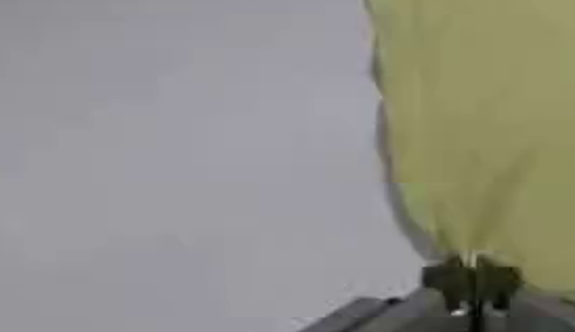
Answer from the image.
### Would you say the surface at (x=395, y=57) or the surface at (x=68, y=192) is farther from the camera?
surface at (x=395, y=57)

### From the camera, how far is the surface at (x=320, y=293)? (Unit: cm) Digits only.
23.8

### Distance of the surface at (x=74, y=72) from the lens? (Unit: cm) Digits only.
39.8

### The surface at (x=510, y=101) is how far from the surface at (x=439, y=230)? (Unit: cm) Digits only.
9.9

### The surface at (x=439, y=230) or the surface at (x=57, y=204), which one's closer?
surface at (x=439, y=230)

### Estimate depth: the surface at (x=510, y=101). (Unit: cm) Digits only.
31.9

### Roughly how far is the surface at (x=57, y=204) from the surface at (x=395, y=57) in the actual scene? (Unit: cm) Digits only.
17.8

